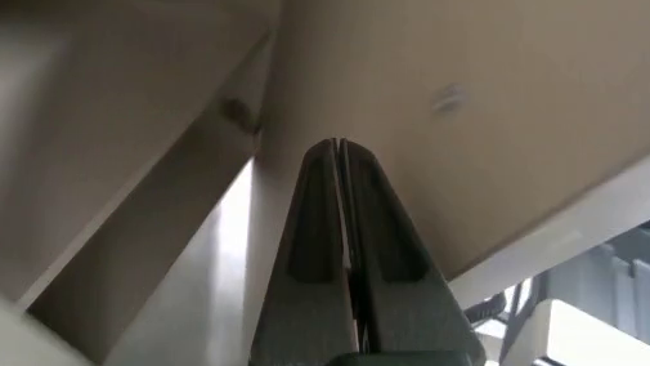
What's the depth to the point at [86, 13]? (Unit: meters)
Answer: roughly 0.378 meters
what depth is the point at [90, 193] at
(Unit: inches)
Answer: roughly 12.5 inches
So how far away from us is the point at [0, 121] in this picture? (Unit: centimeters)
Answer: roughly 30.6 centimeters
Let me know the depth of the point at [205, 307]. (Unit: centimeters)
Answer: roughly 71.6 centimeters
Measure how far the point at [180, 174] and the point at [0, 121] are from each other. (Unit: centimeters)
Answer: roughly 30.3 centimeters
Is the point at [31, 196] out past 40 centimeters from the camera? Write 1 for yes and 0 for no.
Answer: 0
